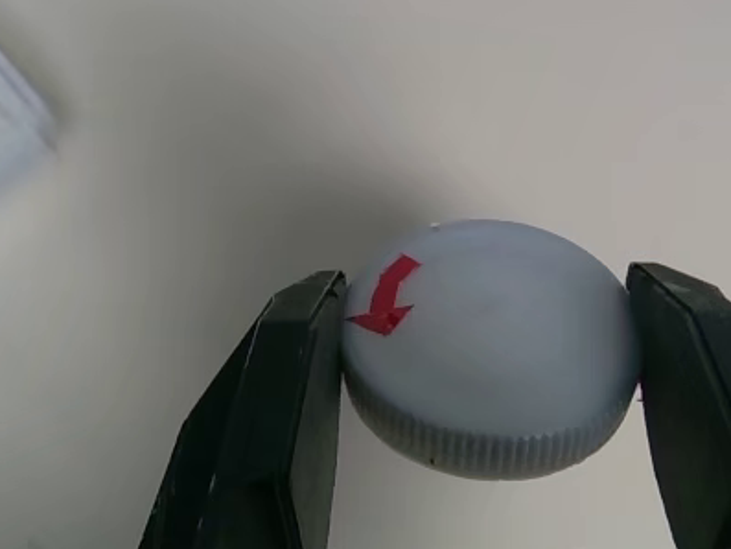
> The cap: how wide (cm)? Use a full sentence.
The estimated width of the cap is 4.7 centimetres.
